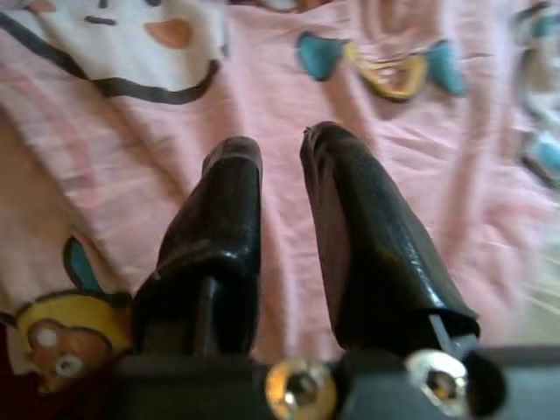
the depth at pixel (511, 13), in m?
Somewhere near 0.320 m.
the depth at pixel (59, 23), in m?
Somewhere near 0.199 m.
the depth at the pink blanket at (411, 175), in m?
Somewhere near 0.244 m.
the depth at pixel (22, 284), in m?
Somewhere near 0.186 m.
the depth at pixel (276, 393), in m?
Somewhere near 0.053 m.
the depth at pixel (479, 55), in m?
Somewhere near 0.294 m.
